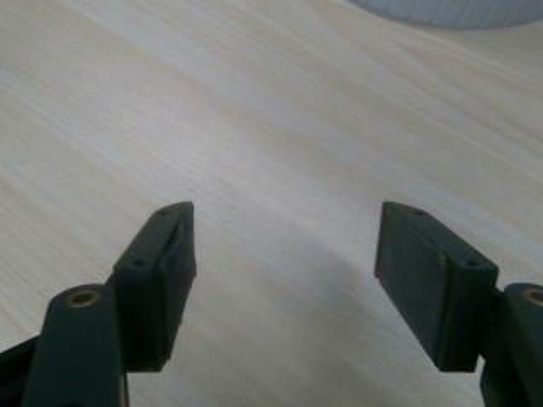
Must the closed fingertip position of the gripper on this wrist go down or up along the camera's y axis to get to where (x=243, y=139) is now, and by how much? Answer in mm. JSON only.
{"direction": "up", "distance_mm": 32}

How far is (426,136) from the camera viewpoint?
15.0cm

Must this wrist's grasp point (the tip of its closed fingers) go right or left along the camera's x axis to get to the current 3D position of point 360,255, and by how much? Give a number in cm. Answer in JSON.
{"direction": "right", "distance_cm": 2.9}

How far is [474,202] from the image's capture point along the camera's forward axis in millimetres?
141

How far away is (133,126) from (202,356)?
0.316ft

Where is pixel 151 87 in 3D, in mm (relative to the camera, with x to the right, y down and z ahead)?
(-53, -51, 159)

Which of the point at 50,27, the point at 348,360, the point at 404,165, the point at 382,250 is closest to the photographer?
the point at 382,250

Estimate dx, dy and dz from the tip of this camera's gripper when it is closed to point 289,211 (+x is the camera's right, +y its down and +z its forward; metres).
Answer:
(0.004, -0.004, 0.028)

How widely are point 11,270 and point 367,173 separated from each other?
141mm

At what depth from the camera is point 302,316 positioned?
129mm

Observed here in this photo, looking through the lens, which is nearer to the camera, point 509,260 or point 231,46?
point 509,260

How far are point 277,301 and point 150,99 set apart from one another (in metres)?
0.10

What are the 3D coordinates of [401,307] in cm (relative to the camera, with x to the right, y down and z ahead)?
(3.1, 2.5, 9.1)

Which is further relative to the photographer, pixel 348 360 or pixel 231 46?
pixel 231 46

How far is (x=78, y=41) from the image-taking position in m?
0.17

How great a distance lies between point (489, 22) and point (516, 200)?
0.08 metres

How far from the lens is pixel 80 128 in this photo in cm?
15.3

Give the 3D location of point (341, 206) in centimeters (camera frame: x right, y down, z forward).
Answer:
(2.6, 0.1, 14.1)

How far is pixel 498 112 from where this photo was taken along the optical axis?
0.15m

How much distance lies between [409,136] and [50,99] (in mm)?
155

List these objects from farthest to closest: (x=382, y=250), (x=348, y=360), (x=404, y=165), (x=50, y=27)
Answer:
(x=50, y=27) > (x=404, y=165) > (x=348, y=360) > (x=382, y=250)

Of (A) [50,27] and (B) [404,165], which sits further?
(A) [50,27]

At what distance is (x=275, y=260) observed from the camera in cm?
13.5

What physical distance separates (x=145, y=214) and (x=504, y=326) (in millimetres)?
118

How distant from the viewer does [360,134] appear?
150 mm

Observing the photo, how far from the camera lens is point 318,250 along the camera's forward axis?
5.34 inches

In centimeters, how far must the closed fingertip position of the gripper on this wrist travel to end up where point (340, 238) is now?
3.3
